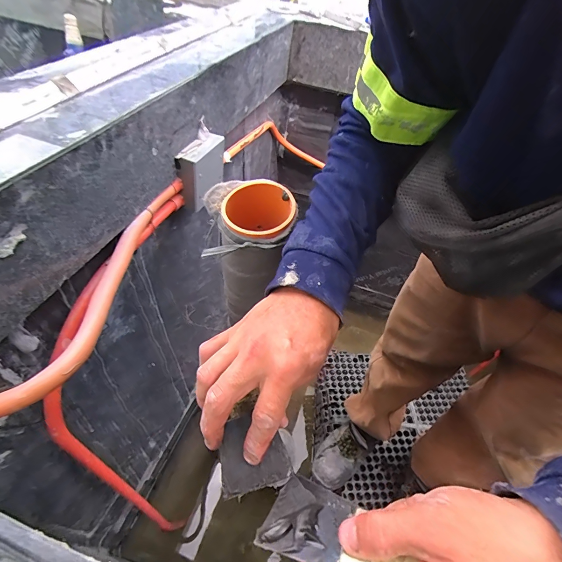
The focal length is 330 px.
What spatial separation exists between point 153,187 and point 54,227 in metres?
0.188

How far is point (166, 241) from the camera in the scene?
0.706 metres

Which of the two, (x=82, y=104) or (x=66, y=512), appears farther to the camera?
(x=66, y=512)

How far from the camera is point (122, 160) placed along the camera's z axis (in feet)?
1.502

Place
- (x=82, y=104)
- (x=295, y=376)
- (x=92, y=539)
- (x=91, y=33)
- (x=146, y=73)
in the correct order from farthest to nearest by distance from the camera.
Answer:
1. (x=91, y=33)
2. (x=92, y=539)
3. (x=146, y=73)
4. (x=82, y=104)
5. (x=295, y=376)

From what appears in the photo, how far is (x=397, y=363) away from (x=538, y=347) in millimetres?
283

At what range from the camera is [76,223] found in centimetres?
41.8

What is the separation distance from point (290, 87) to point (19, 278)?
920 mm

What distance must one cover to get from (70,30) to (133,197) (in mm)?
959

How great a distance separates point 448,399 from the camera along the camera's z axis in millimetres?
1072

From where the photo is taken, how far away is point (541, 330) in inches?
18.12

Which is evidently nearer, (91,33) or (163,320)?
(163,320)

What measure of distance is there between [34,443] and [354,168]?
607mm

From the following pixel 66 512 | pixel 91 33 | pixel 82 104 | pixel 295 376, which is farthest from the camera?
pixel 91 33

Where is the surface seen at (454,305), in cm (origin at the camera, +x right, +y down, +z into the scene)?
(29.1, 4.0, 55.5)

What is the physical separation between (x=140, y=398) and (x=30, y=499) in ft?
0.964

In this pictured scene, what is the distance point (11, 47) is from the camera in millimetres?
1310

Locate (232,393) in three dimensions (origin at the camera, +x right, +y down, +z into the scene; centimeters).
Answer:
(-3.4, 8.0, 23.5)

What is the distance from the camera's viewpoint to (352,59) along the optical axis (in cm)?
91.0

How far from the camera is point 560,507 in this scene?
0.186 metres

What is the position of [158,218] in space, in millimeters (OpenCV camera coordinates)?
(-221, -113, 592)

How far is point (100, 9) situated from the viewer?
102.1 cm

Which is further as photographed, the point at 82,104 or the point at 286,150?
the point at 286,150
